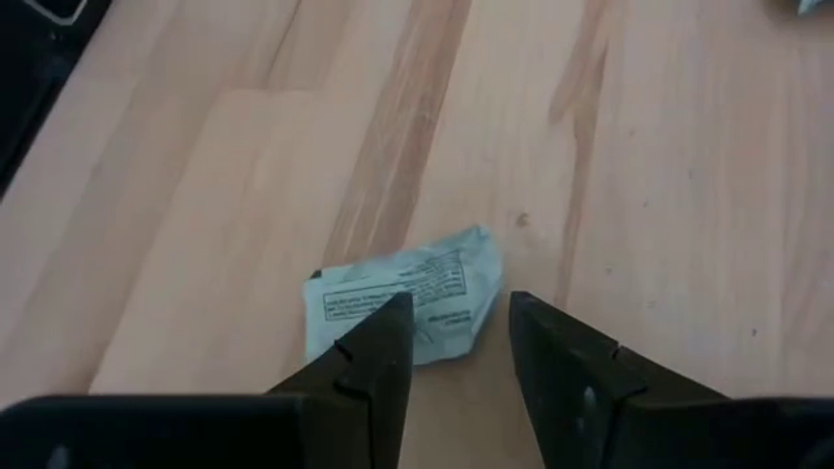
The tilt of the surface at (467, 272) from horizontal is 7 deg.
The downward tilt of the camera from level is 67 deg.
